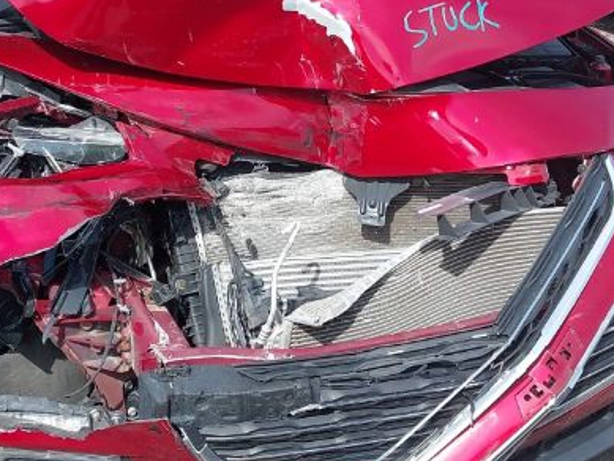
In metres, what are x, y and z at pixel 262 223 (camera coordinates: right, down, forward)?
(-0.11, -0.02, 2.50)

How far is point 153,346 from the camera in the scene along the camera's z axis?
2173 millimetres

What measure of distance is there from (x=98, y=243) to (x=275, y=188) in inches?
18.2

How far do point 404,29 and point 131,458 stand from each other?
45.1 inches

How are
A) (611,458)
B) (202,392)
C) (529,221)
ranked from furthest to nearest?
(611,458)
(529,221)
(202,392)

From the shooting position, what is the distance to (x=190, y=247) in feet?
8.06

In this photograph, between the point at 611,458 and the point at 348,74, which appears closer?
the point at 348,74

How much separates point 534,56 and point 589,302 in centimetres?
107

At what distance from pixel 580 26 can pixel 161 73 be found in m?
1.09

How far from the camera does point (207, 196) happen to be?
240 centimetres

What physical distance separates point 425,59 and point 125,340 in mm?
945

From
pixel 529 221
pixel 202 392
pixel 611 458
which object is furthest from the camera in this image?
pixel 611 458

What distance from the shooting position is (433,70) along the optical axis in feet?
8.03

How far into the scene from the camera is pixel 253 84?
2496 millimetres

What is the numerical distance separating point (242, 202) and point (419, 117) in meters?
0.47

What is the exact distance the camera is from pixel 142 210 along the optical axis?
2.54 m

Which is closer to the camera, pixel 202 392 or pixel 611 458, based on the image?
pixel 202 392

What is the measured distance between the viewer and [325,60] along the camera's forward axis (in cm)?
243

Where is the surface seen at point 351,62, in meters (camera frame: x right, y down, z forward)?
(0.10, -0.39, 2.41)

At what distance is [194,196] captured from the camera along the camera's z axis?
2.37m

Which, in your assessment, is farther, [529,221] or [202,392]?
[529,221]

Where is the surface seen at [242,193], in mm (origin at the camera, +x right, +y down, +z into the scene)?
(-158, -91, 2535)

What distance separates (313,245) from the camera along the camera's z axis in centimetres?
249
